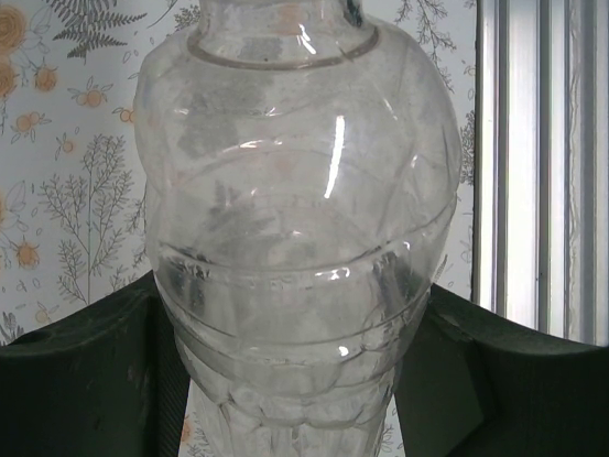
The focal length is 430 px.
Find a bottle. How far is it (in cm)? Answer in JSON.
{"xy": [271, 71], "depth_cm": 29.1}
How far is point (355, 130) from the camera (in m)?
0.301
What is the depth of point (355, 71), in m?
0.302
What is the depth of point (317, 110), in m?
0.296
